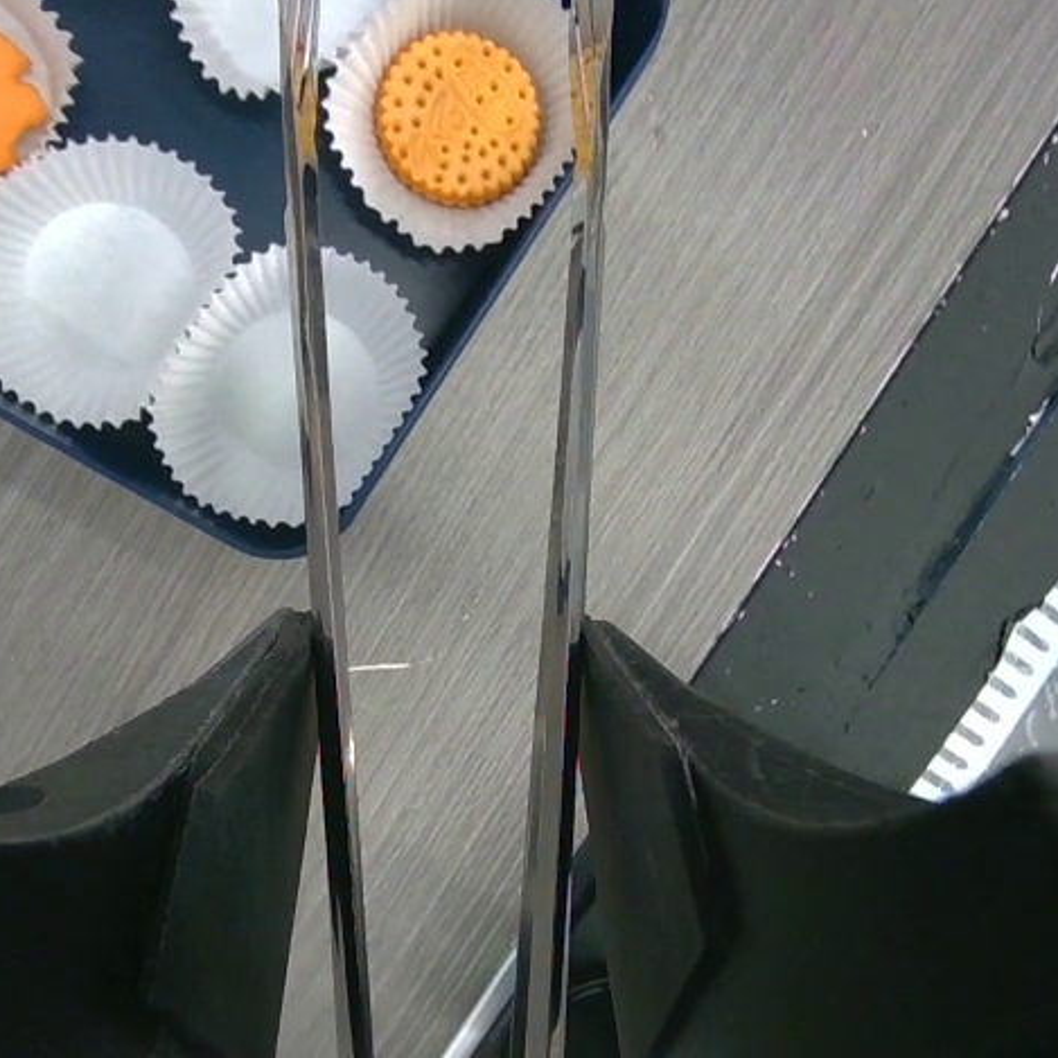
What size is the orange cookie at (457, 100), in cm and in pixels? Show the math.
Physical size ~ 4.8 cm
Endpoints: (457, 32), (457, 206)
Size in pixels = 206 - 32 = 174 px
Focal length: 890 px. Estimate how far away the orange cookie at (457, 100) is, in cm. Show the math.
Depth = focal length * physical size / size in pixels = 890 * 4.8 / 174 = 24.6 cm
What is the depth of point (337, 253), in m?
0.266
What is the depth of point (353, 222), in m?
0.265
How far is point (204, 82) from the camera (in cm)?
25.3
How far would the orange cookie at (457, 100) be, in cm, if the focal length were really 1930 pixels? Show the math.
Depth = focal length * physical size / size in pixels = 1930 * 4.8 / 174 = 53.2 cm
